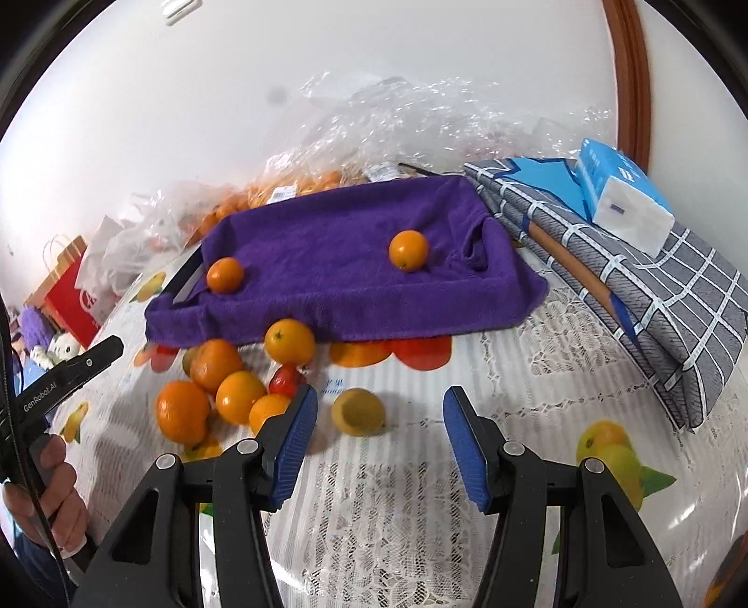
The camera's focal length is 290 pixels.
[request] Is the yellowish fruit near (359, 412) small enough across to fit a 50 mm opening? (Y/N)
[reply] Y
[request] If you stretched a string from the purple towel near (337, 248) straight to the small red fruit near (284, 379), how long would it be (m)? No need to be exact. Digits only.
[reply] 0.16
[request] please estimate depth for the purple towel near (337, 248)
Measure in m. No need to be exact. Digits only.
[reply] 0.28
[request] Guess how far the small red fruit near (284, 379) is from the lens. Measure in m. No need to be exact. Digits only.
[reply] 0.16
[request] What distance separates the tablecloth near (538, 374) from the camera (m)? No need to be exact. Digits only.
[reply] 0.15
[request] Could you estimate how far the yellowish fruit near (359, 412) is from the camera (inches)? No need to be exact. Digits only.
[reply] 6
